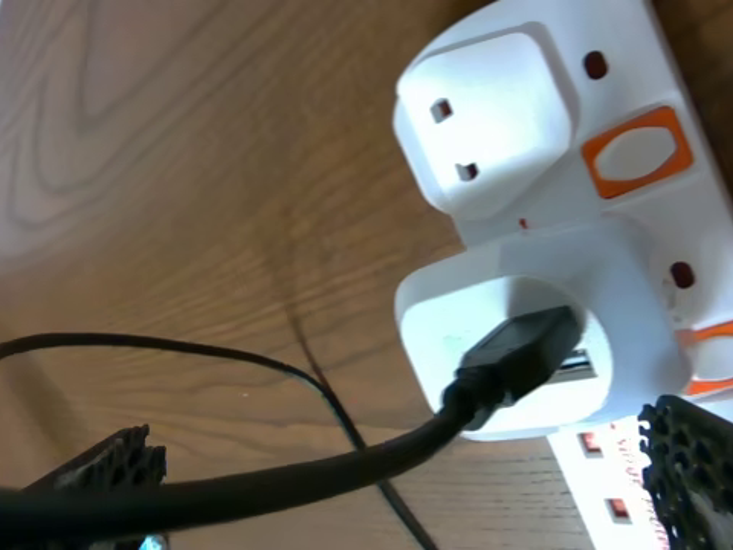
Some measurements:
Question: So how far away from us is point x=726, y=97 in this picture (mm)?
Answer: Roughly 121 mm

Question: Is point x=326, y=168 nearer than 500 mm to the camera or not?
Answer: Yes

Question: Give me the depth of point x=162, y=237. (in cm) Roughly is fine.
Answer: Roughly 31 cm

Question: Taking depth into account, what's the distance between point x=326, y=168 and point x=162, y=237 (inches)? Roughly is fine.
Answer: Roughly 6 in

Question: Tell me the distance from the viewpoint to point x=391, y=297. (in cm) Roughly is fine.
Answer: Roughly 21 cm

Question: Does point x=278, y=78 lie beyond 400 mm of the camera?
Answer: No

